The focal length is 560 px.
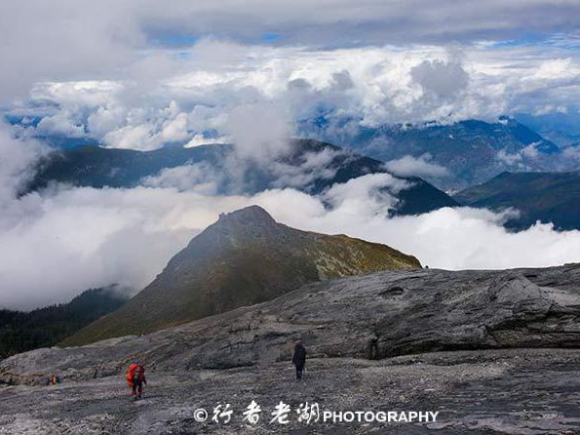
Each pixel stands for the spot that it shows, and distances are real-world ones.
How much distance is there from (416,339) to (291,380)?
12.2m

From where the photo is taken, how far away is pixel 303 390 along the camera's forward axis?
4017 cm

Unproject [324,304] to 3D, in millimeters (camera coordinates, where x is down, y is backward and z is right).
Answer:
(10782, -69121, 4216)

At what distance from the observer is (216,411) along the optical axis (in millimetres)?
36772

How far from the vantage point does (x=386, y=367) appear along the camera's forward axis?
4533 centimetres

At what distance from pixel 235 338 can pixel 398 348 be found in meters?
20.2

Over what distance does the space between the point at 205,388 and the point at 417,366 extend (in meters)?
17.1

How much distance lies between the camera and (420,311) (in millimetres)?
54625

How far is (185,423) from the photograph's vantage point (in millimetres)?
34833

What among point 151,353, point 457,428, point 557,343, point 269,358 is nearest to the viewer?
point 457,428

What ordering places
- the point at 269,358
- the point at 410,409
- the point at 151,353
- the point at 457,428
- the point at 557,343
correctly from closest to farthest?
the point at 457,428 → the point at 410,409 → the point at 557,343 → the point at 269,358 → the point at 151,353

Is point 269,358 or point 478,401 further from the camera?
point 269,358

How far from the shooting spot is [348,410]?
34.8m

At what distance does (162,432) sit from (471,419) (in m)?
17.9

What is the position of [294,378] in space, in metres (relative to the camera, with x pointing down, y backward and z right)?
(13.00, -45.15, 0.40)

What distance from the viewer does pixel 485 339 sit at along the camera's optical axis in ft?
149

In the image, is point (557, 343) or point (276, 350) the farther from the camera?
point (276, 350)

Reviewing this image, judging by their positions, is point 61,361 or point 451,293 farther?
point 61,361

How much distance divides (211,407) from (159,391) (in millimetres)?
10110

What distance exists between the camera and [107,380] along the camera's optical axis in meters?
57.0

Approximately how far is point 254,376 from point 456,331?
58.3ft

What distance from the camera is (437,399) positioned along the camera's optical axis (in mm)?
34187

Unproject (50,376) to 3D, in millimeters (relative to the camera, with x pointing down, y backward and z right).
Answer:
(19394, -68702, -29132)
